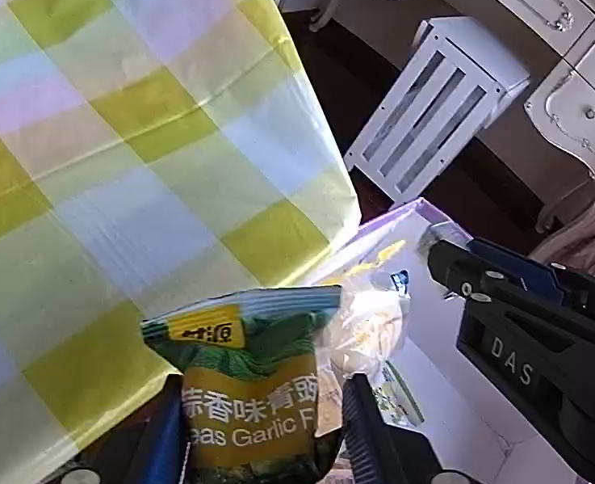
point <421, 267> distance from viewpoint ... 41.2 centimeters.
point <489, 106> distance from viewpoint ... 105.1 centimeters.
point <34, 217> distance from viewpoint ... 19.9 centimeters.
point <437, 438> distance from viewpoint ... 39.8 centimeters.
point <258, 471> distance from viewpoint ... 10.2 centimeters.
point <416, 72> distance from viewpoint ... 111.7 centimeters.
